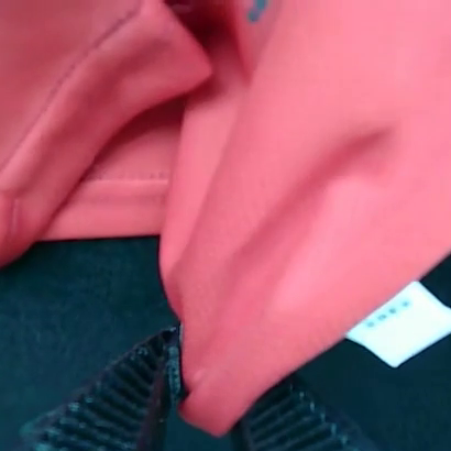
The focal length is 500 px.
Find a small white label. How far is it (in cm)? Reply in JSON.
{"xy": [413, 319], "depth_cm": 15.5}
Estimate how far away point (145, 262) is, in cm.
14.6
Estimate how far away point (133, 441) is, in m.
0.09
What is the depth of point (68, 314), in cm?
15.3
